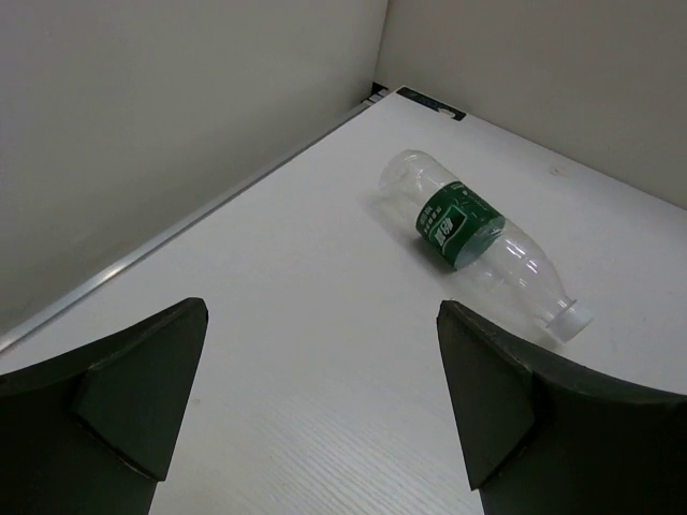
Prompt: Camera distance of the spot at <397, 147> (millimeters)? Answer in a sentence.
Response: The spot at <397, 147> sits 529mm from the camera.

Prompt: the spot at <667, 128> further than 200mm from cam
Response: Yes

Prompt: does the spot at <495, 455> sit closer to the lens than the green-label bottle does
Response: Yes

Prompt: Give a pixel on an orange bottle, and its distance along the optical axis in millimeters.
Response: No orange bottle in view, so I can't say.

